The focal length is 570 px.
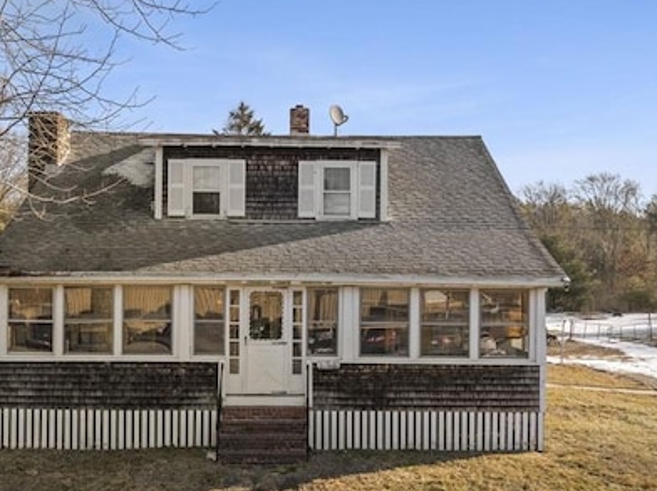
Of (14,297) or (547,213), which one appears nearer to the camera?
(14,297)

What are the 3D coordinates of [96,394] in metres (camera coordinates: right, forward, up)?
(-4.06, 9.68, -2.61)

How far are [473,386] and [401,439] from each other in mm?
1572

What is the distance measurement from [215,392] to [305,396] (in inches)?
63.0

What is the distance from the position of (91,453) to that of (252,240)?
184 inches

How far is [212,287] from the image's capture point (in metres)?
10.1

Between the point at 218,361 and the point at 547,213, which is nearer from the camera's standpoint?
the point at 218,361

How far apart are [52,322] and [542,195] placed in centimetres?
5285

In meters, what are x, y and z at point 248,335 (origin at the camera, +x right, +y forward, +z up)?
(-1.45, 10.19, -1.64)

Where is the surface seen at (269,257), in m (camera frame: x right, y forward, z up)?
(-1.08, 10.26, -0.22)

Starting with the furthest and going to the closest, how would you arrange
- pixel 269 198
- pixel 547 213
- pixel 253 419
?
pixel 547 213 > pixel 269 198 > pixel 253 419

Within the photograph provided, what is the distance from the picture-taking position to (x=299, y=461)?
29.8 ft

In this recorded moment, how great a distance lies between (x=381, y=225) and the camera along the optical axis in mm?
11449

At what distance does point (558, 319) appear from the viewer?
139ft

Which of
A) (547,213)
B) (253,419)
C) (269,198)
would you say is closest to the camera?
(253,419)

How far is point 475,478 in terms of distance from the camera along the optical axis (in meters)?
8.63

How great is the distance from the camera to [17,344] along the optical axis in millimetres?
9674

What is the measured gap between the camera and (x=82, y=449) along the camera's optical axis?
31.2ft

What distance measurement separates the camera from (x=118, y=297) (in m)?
9.80

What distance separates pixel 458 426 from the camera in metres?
9.99

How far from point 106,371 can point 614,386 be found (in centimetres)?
1458

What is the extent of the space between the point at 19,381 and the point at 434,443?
7.31 m

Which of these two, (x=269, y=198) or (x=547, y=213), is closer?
(x=269, y=198)
